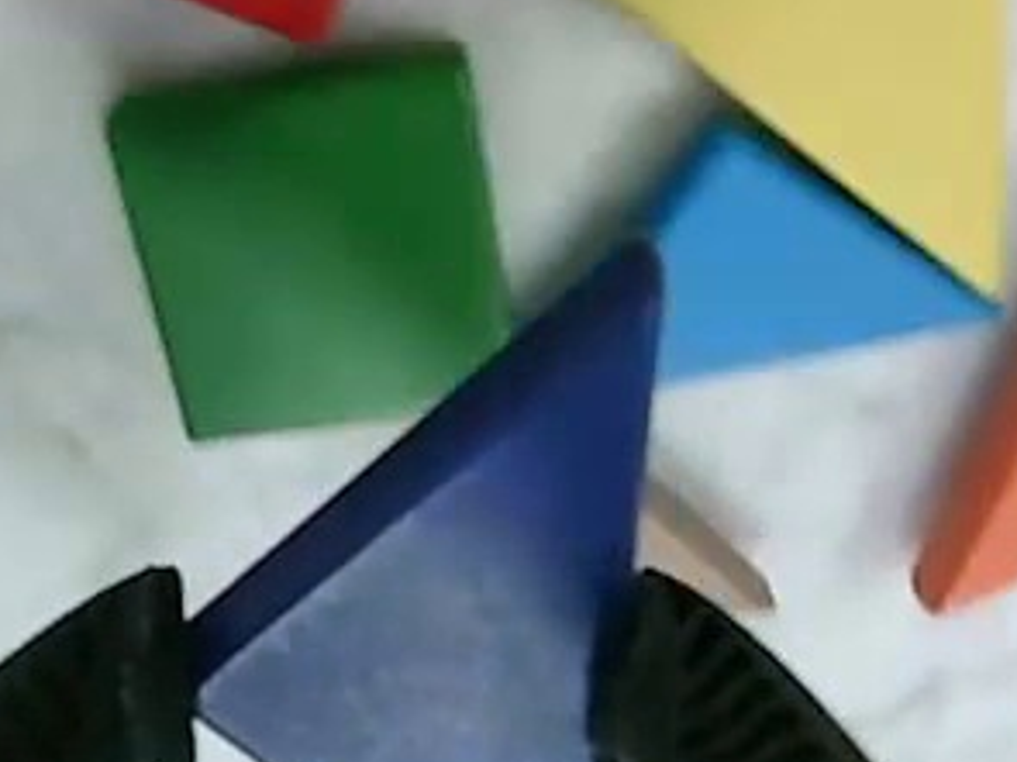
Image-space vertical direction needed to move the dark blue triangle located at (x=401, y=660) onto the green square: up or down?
up
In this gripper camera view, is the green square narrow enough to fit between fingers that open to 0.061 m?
yes
